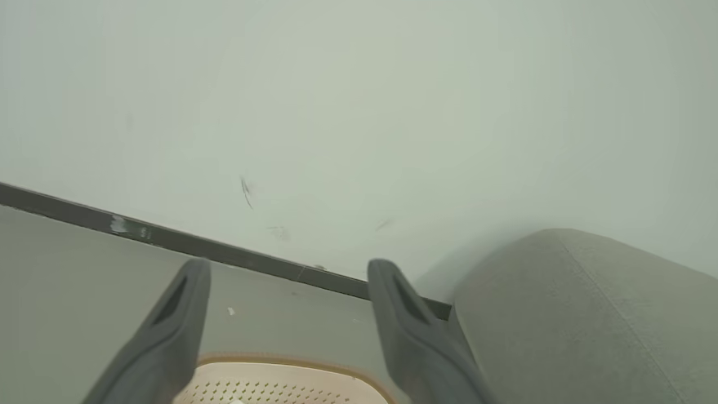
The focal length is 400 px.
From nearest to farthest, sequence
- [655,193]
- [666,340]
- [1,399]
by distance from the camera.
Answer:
1. [1,399]
2. [666,340]
3. [655,193]

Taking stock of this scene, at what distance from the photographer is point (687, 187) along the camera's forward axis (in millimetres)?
748

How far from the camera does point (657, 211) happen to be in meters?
0.774

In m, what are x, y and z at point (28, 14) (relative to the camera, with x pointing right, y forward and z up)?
(-0.430, 0.464, 0.250)

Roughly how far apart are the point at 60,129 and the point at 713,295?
3.325ft

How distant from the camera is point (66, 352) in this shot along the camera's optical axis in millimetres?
472

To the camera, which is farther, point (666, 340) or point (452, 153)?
point (452, 153)

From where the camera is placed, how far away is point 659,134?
0.681 meters

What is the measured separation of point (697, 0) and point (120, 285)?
90.5 cm

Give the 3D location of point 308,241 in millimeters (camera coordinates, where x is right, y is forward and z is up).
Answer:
(-95, 741, -76)

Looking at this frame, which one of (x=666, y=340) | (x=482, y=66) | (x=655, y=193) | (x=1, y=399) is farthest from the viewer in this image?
(x=655, y=193)

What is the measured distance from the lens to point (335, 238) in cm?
74.3

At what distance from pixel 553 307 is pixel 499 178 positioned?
217mm

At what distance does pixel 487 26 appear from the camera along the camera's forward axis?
55.9 centimetres

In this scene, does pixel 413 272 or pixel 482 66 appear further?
pixel 413 272

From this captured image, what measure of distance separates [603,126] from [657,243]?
30.8cm

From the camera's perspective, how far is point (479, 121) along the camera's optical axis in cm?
63.6

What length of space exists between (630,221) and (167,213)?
2.701ft

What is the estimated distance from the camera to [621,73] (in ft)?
2.021

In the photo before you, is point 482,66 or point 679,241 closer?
point 482,66

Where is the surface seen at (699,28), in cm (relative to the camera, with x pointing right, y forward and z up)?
(45.0, 58.9, 23.1)

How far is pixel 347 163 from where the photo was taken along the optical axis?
0.654 meters

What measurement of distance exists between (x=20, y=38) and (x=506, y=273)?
2.636 feet
